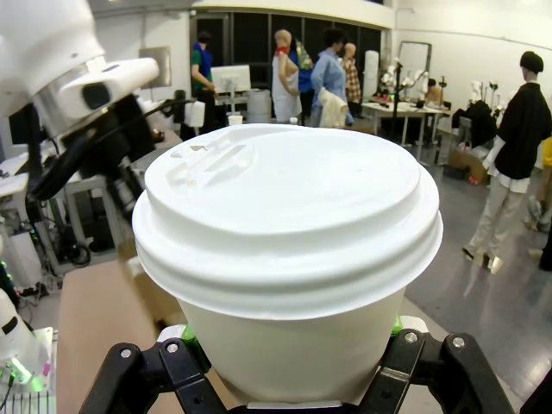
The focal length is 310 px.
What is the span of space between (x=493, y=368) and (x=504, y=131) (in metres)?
1.558

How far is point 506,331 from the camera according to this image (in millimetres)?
1567

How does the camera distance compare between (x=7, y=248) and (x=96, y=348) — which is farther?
(x=7, y=248)

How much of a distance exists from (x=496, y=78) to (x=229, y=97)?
508.9 centimetres

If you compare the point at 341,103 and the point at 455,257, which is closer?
the point at 455,257

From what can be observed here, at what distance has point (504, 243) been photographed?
8.149ft

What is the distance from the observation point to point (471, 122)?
3.543 metres

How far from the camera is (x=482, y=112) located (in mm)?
3450

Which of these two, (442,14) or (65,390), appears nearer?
(65,390)

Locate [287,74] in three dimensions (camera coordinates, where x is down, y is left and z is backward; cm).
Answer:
(-135.5, -11.4, -284.7)

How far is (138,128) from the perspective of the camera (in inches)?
11.25

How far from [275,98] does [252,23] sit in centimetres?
373.6

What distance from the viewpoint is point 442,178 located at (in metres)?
3.973

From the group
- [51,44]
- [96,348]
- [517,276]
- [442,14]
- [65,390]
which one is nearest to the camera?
[51,44]

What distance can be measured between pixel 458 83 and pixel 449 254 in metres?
4.890

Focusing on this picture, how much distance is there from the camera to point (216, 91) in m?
4.453

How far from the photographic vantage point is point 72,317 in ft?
2.060

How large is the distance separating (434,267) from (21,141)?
379.7cm

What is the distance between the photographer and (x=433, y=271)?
7.240 feet

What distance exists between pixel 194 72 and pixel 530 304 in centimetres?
447.9

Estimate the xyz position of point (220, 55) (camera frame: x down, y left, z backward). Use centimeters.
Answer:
(-316.1, 110.6, -565.5)

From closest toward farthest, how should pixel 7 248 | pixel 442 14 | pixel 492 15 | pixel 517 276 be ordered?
1. pixel 7 248
2. pixel 517 276
3. pixel 492 15
4. pixel 442 14

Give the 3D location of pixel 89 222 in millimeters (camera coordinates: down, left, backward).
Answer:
(66, 1592, -2357)
